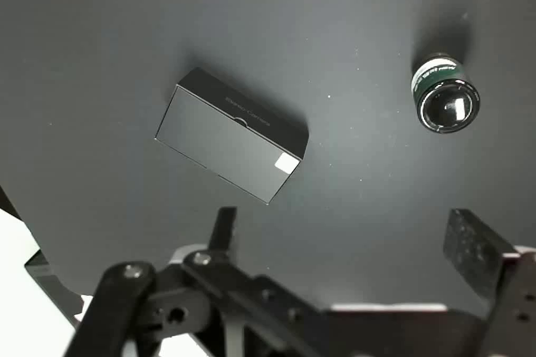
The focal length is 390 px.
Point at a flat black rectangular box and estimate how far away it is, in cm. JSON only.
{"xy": [228, 140], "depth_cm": 55.4}
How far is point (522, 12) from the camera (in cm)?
46.0
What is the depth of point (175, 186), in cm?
71.9
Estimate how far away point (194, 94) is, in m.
0.526
